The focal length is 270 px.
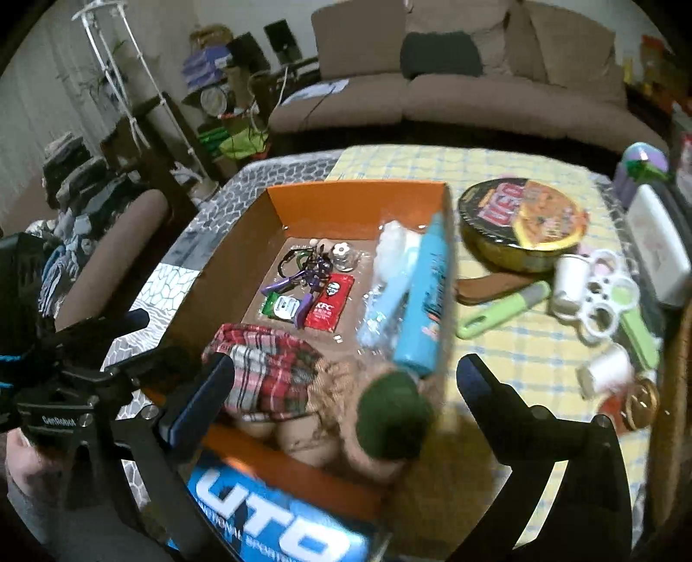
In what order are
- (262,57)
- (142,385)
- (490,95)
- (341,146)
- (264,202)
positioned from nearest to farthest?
(142,385), (264,202), (490,95), (341,146), (262,57)

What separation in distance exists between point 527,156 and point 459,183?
0.189 metres

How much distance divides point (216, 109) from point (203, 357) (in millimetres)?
1826

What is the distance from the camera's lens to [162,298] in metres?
0.419

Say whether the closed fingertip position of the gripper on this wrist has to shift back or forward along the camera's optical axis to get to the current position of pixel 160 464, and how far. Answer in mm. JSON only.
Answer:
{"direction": "back", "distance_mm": 83}

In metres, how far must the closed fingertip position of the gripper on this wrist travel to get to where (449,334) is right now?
0.079

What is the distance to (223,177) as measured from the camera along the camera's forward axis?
4.850ft

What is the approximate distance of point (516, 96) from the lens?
2.122 ft

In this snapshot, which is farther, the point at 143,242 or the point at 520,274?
the point at 143,242

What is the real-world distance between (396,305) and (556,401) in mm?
195

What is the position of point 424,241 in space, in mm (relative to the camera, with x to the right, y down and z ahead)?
(79, -37, 254)

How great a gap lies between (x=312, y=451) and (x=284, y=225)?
0.987ft

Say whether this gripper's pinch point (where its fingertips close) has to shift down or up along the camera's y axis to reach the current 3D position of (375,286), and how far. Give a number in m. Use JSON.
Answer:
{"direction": "up", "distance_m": 0.029}

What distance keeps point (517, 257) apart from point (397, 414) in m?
0.201

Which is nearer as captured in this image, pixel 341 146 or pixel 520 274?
pixel 520 274

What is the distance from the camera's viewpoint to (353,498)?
0.154 m

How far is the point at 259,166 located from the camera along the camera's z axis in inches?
24.79

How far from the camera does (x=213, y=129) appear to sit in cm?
144.4

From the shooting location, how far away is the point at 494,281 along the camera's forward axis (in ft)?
0.851

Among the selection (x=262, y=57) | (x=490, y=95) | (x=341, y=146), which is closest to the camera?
(x=490, y=95)

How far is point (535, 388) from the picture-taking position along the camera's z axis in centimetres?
19.4

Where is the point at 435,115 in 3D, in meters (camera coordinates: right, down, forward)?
(0.322, -0.581, 0.782)

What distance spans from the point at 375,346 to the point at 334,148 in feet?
3.420

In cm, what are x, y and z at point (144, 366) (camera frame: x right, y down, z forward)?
(-10.7, 4.7, 10.7)

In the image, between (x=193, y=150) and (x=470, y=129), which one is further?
(x=193, y=150)

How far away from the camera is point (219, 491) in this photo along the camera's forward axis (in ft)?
0.506

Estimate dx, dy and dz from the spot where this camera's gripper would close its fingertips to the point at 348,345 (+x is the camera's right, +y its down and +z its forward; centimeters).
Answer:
(0.3, 3.3, 14.6)
